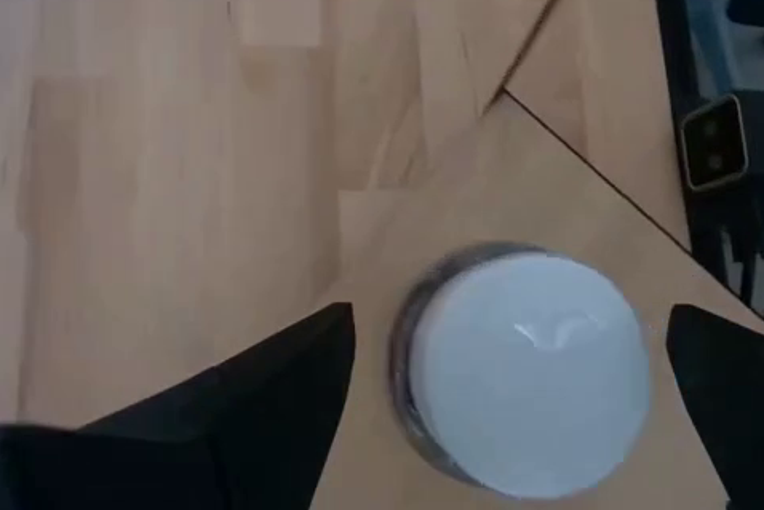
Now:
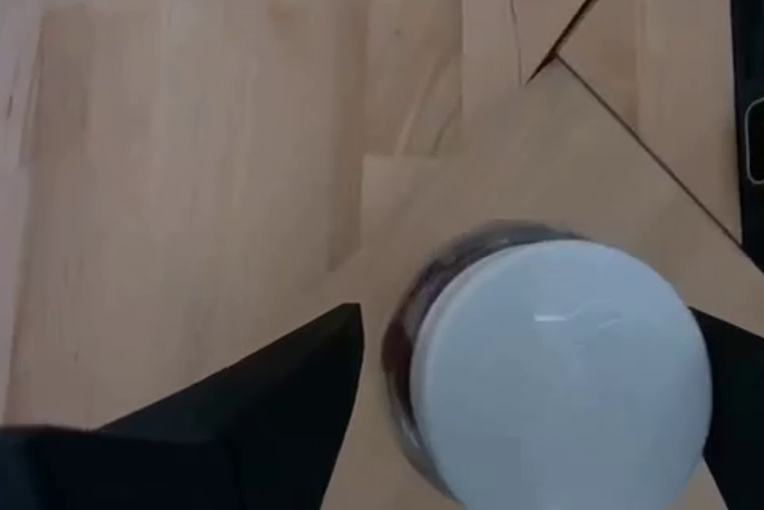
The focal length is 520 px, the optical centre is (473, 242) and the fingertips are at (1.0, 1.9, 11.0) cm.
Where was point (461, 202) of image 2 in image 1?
[431, 228]
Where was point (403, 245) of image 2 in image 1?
[383, 270]
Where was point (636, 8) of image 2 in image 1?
[576, 41]
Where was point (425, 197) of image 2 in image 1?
[399, 226]
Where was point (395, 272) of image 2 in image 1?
[386, 292]
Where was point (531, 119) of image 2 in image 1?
[487, 151]
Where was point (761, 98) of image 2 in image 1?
[692, 113]
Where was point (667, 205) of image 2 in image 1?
[616, 218]
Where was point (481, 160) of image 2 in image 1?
[446, 191]
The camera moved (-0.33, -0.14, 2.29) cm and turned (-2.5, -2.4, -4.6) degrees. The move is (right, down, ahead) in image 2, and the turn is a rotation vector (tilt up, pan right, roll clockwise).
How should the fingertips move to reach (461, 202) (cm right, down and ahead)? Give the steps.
Match in image 1: (431, 228)
Lens distortion: small
Corrected for the turn = (431, 228) rotated by (2.5, 2.4, 4.6) degrees = (455, 203)
Parallax in x = 455 - 461 = -6 px, too small to triangulate
Depth ~ 20.2 cm
Right of the camera = (x - centre x) * depth / focal length = (461 - 473) * 20.2 / 520 = -0.5 cm
Down from the camera = (y - centre y) * depth / focal length = (202 - 242) * 20.2 / 520 = -1.6 cm
Offset = (right, down, depth) - fingertips = (-0.5, -1.6, 20.2) - (1.0, 1.9, 11.0) = (-1.5, -3.5, 9.2) cm
Between the fingers? no
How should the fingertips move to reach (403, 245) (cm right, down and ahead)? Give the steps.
Match in image 1: (383, 270)
Lens distortion: small
Corrected for the turn = (383, 270) rotated by (2.5, 2.4, 4.6) degrees = (404, 241)
Parallax in y = 241 - 245 = -4 px, too small to triangulate
Depth ~ 19.6 cm
Right of the camera = (x - centre x) * depth / focal length = (403 - 473) * 19.6 / 520 = -2.6 cm
Down from the camera = (y - centre y) * depth / focal length = (245 - 242) * 19.6 / 520 = 0.1 cm
Offset = (right, down, depth) - fingertips = (-2.6, 0.1, 19.6) - (1.0, 1.9, 11.0) = (-3.6, -1.8, 8.6) cm
Between the fingers? no
